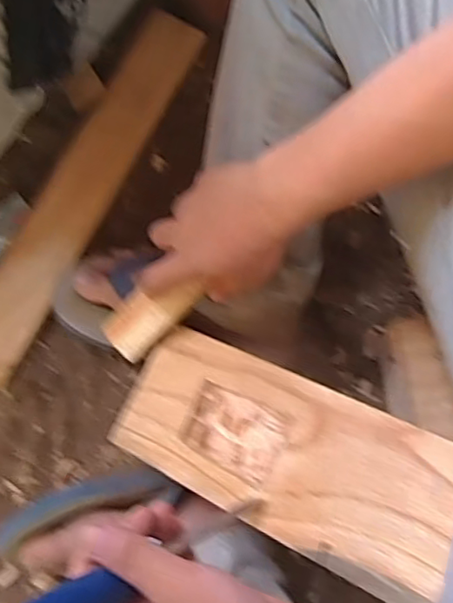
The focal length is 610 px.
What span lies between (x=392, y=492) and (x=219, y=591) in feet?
0.58

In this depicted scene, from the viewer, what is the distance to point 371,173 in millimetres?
349

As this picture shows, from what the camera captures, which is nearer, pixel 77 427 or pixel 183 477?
pixel 183 477

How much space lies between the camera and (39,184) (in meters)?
0.64

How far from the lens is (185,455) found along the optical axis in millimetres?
503

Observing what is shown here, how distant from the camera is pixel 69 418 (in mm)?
622

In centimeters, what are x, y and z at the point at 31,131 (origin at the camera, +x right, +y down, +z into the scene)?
(-21.7, -18.9, 65.6)

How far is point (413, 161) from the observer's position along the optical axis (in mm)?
337

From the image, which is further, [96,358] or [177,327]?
[96,358]

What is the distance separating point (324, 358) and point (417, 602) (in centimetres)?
26.1

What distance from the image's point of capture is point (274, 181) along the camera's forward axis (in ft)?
1.26

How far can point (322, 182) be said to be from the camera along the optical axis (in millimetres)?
361

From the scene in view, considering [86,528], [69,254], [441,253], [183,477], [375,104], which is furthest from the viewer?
[69,254]

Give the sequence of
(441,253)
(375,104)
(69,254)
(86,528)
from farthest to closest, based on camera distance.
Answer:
(69,254), (86,528), (441,253), (375,104)

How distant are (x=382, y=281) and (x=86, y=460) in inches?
14.07

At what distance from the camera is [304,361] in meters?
0.65

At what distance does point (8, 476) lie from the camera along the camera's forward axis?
610 millimetres

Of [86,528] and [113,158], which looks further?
[113,158]

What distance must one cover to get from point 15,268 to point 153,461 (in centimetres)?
25.1

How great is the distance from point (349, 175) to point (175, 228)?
16.9 centimetres

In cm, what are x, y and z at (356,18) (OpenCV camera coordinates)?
(8.0, -17.5, 37.3)

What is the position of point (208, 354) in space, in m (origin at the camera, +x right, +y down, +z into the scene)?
(-0.016, 0.045, 0.529)
